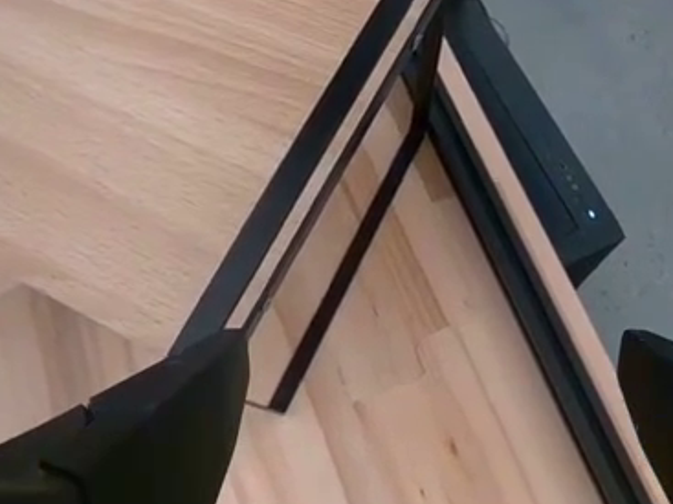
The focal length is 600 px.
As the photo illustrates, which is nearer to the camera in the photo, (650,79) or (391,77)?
(391,77)

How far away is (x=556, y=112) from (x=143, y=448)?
4.498 feet

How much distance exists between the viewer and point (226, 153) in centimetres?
24.3

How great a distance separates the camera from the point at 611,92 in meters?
1.301

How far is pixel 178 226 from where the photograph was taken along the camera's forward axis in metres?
0.235

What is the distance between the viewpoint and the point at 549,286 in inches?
13.40

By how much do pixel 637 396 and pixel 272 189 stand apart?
128 mm

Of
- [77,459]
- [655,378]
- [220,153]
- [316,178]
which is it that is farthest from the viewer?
[220,153]

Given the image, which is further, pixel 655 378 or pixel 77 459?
pixel 655 378

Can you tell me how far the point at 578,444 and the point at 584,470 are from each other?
0.014 metres

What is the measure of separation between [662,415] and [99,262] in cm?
20.2

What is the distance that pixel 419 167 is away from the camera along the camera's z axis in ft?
1.282

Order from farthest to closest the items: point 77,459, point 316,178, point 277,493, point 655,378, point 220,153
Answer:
point 277,493 → point 220,153 → point 316,178 → point 655,378 → point 77,459

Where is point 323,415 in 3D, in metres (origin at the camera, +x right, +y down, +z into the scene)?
(-0.007, 0.095, 0.350)

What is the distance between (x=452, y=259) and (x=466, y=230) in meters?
0.022

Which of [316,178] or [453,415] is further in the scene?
[453,415]

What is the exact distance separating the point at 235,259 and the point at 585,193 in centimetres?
77.1

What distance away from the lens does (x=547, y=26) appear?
136.5 centimetres

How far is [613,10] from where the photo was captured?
136.5 centimetres

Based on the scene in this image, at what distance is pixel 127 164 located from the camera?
0.245 meters

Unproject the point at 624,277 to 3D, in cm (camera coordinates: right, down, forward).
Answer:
(58.9, 5.2, 117.6)

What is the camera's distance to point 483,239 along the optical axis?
1.216ft

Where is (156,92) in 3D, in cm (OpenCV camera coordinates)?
(-7.4, -6.7, 25.4)
